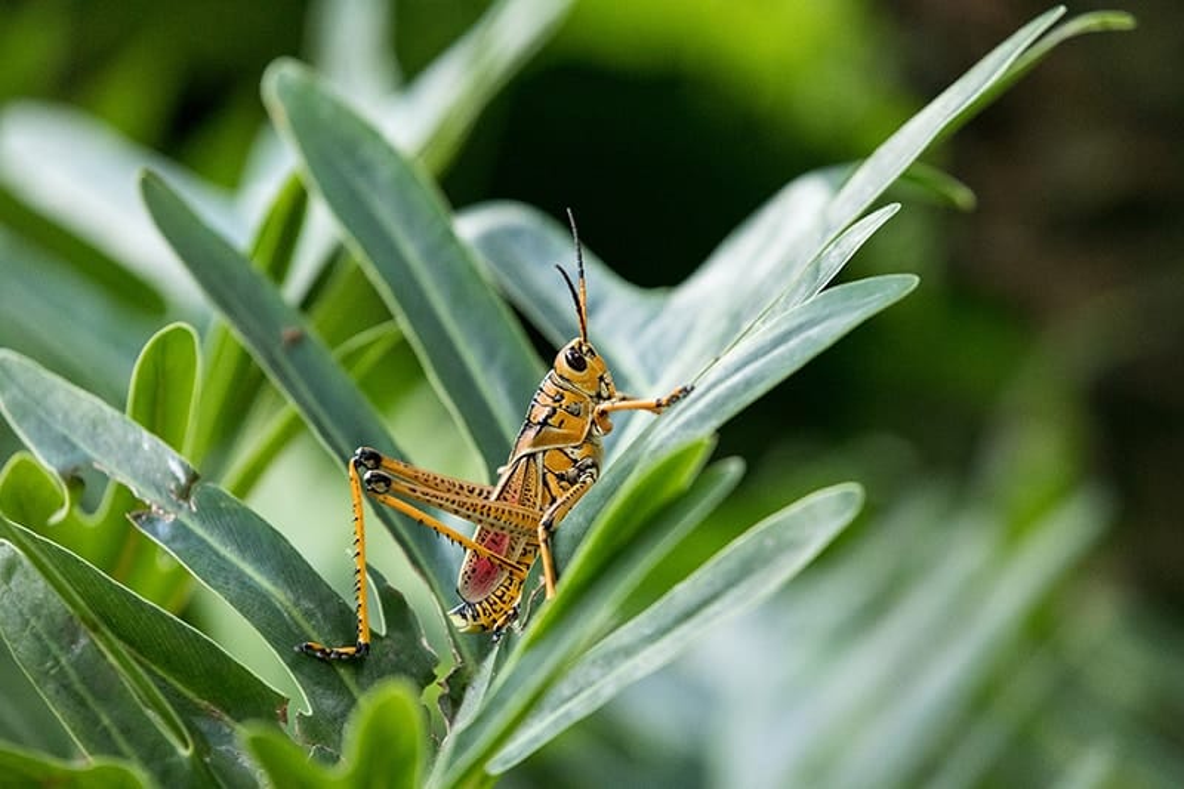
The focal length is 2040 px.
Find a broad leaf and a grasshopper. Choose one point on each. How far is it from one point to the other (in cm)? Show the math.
Broad leaf: at (292, 360), depth ≈ 30.8 cm
Grasshopper: at (515, 490), depth ≈ 33.5 cm
Difference in the image plane ≈ 3.9 cm
Depth difference = 33.5 - 30.8 = 2.7 cm
Total distance = √(difference in the image plane² + depth difference²) = √(3.9² + 2.7²) = 4.7 cm
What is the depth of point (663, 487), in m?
0.243
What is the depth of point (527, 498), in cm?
33.7
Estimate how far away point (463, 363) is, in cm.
32.3
